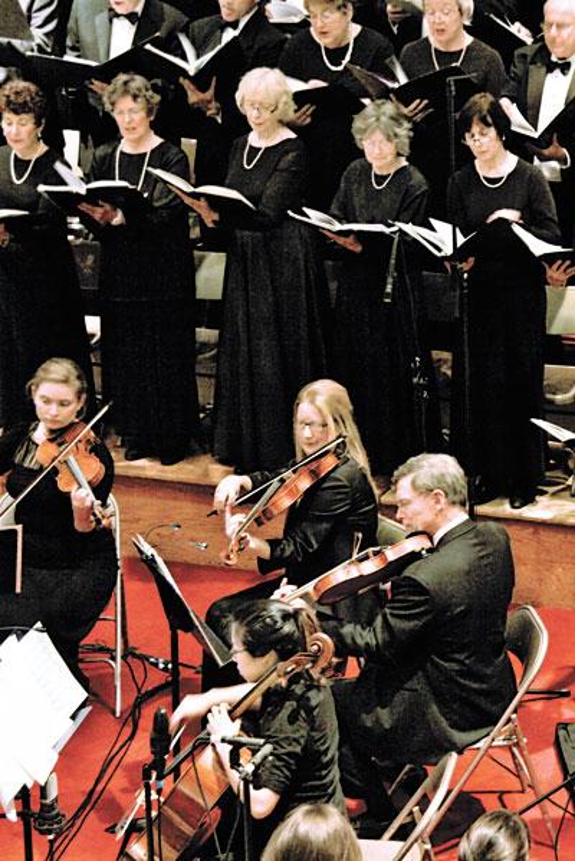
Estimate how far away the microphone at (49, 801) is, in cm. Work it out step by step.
Edge pixels: (55, 772), (42, 836)
True span parallel to the image plane ≈ 17.7 cm
Apparent span = √((55 − 42)² + (836 − 772)²) = 65 px
Focal length ≈ 2980 px
Distance = focal length × true span / apparent span = 2980 × 17.7 / 65 = 811.5 cm
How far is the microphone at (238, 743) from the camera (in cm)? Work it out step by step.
Edge pixels: (216, 738), (260, 749)
True span parallel to the image plane ≈ 10.7 cm
Apparent span = √((260 − 216)² + (749 − 738)²) = 45 px
Distance = focal length × true span / apparent span = 2980 × 10.7 / 45 = 708.6 cm
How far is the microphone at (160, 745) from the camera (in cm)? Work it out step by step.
Edge pixels: (160, 708), (160, 792)
True span parallel to the image plane ≈ 20.6 cm
Apparent span = 792 − 708 = 84 px
Distance = focal length × true span / apparent span = 2980 × 20.6 / 84 = 730.8 cm
